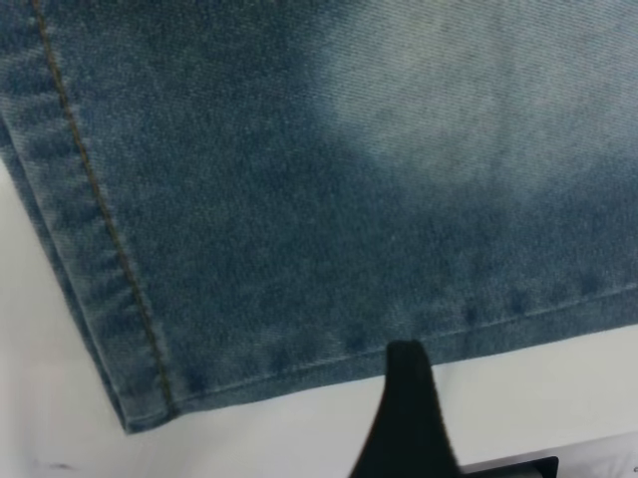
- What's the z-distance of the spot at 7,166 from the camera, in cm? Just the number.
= 16.0
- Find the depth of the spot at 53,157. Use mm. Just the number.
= 160
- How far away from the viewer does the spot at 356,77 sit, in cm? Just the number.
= 17.1
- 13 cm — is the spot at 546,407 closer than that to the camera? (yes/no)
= No
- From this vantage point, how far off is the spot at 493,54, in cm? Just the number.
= 17.7
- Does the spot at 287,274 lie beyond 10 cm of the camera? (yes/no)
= Yes
